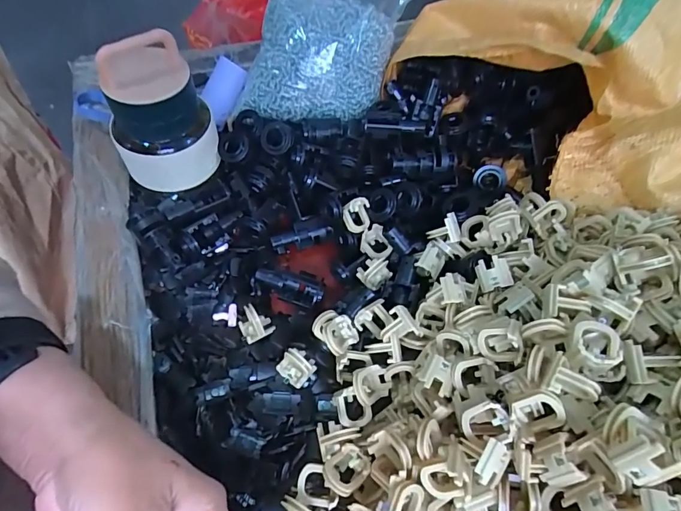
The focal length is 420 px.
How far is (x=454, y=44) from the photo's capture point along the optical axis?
33.4 centimetres

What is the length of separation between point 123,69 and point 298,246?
17.7 cm

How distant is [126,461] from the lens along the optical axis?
0.603 ft

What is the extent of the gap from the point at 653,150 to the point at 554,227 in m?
0.111

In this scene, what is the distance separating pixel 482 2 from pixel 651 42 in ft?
0.437

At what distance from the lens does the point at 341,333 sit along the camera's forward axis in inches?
11.17

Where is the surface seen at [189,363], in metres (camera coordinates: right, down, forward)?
(-0.102, 0.073, 0.282)

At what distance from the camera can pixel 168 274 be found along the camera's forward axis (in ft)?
1.074

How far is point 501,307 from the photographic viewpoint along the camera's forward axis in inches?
10.39

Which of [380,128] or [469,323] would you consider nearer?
[469,323]

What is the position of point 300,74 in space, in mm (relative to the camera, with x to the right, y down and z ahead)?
(-34, -154, 355)

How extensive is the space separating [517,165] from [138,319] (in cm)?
35.1

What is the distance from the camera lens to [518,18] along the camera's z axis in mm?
343

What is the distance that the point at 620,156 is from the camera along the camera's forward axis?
331 millimetres

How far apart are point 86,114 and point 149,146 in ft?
0.380

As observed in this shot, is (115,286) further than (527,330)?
Yes

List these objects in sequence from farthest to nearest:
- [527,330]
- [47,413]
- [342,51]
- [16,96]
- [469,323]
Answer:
1. [16,96]
2. [342,51]
3. [469,323]
4. [527,330]
5. [47,413]

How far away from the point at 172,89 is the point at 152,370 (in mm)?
191

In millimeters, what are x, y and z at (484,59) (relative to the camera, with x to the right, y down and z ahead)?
(123, -167, 356)

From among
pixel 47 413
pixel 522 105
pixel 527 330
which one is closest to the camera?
pixel 47 413

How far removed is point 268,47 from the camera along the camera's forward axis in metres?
0.362

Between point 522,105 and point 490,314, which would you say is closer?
point 490,314

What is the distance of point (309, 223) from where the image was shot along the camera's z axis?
1.109 ft
